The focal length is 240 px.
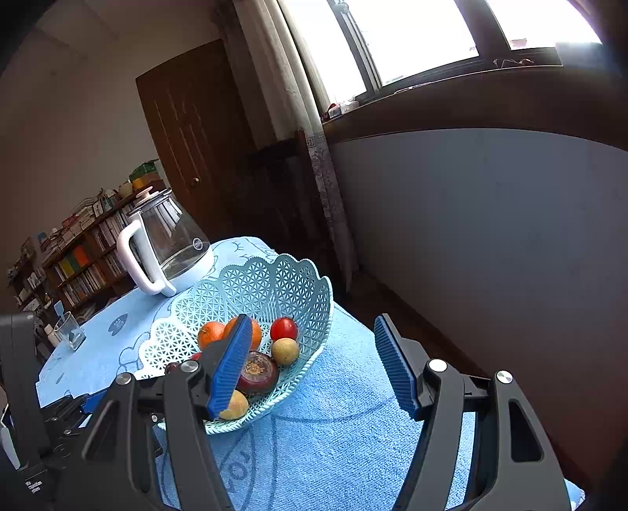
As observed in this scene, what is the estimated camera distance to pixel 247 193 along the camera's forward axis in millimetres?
1903

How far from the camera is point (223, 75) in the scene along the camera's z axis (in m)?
1.439

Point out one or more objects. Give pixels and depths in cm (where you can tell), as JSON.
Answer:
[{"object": "glass kettle", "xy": [165, 243]}, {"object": "light blue lattice basket", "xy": [274, 274], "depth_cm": 27.3}, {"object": "small drinking glass", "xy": [69, 330]}]

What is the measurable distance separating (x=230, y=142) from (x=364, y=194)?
1326 millimetres

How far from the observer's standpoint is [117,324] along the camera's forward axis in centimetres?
37.8

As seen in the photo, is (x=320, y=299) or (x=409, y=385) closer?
(x=409, y=385)

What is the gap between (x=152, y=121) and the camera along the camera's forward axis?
1.422m

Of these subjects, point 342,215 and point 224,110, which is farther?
point 224,110

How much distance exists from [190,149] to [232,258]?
5.500ft

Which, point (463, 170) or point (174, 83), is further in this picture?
point (174, 83)

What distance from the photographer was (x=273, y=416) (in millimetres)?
157

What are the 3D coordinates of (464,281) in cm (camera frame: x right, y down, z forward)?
(42.8, 6.6, 57.3)

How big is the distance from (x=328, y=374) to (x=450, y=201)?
1.753 feet

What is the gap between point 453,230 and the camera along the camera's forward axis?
21.80 inches

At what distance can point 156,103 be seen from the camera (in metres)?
1.377

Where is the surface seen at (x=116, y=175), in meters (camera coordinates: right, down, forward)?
(-1.609, -0.679, 1.424)

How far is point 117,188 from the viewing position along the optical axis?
4.762 ft

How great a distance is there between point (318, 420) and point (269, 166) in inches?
55.13
